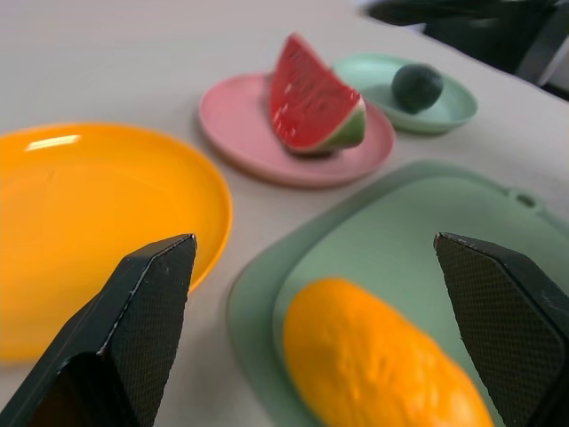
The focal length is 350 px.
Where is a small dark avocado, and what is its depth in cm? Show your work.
Position in the image: (418, 84)
Opposite edges: (399, 69), (433, 103)
Span in pixels = √((433 − 399)² + (103 − 69)²) = 48 px
Real span ≈ 5.9 cm
Distance from the camera = focal length × real span / span in pixels = 350 × 5.9 / 48 = 43.0 cm
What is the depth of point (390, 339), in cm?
14.6
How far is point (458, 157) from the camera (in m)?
0.38
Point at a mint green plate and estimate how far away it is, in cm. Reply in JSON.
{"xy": [457, 111], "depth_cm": 44.5}
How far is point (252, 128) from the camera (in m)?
0.34
